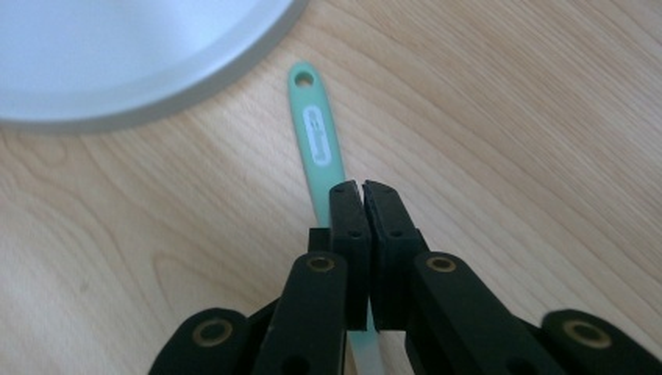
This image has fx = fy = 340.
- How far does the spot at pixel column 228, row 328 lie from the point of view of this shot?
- 2.2 in
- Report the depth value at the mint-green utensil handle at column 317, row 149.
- 5.2 in
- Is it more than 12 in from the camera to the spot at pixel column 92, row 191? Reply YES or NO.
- NO
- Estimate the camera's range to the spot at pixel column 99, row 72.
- 5.1 in
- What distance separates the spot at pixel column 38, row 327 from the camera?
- 4.7 in
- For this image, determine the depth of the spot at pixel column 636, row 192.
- 5.4 in
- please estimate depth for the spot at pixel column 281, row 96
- 5.5 in
